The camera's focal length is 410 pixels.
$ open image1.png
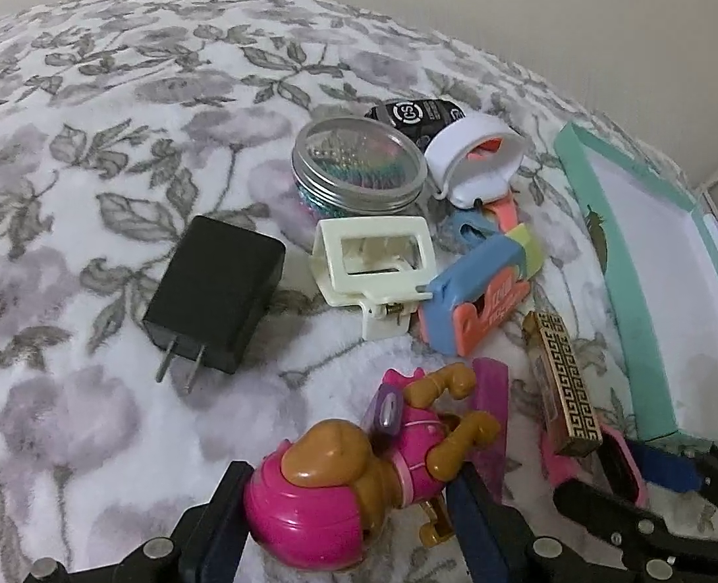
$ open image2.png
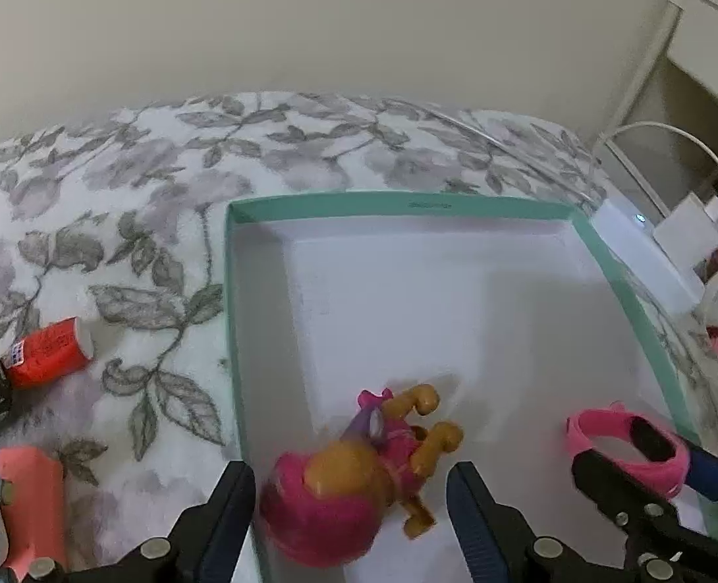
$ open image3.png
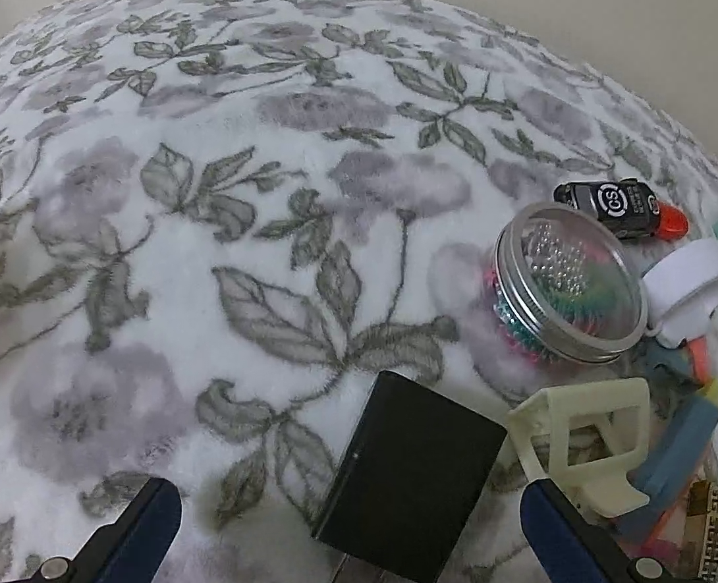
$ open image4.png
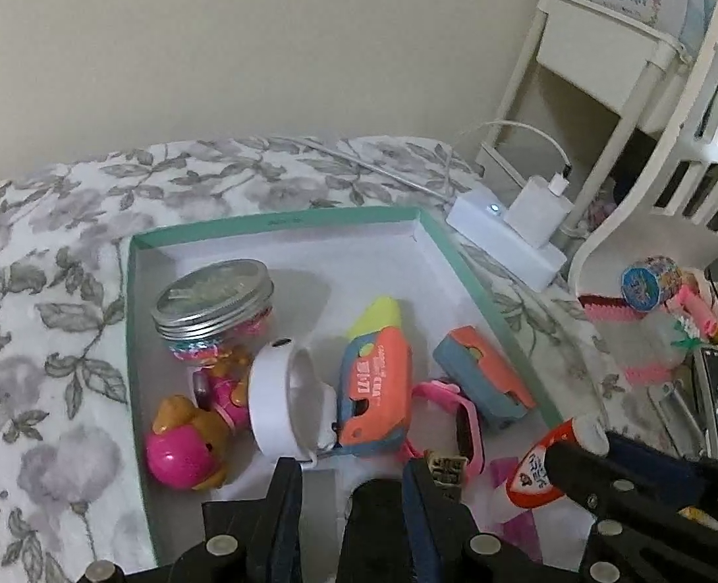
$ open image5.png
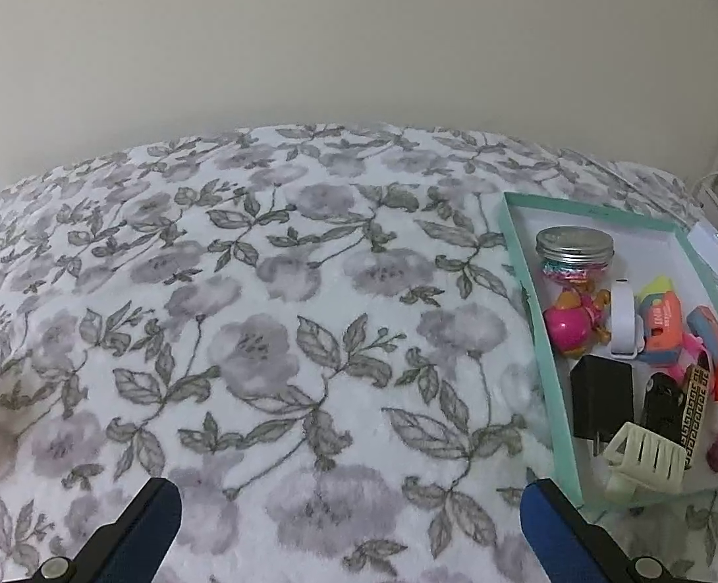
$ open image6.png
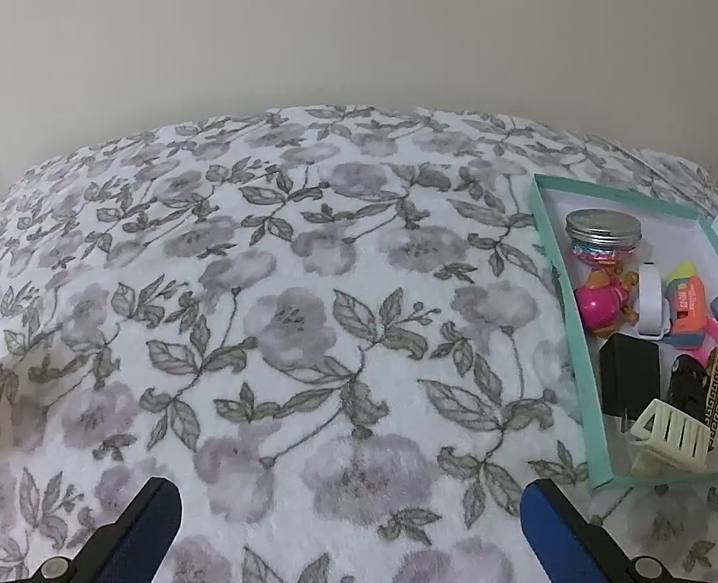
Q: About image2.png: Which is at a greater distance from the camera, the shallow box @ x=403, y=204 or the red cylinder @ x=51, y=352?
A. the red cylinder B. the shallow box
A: B
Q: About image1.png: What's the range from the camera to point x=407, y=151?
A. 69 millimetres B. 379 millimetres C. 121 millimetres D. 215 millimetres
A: D
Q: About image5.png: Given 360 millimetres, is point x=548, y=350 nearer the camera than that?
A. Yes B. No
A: A
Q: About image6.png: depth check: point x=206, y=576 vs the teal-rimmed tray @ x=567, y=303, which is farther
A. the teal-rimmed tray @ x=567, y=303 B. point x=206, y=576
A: A
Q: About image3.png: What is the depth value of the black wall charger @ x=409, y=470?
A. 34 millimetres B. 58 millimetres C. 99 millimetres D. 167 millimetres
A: C
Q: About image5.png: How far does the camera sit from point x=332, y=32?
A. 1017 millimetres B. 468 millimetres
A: B
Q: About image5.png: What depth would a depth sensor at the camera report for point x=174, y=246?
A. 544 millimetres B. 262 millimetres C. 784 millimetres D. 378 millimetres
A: D
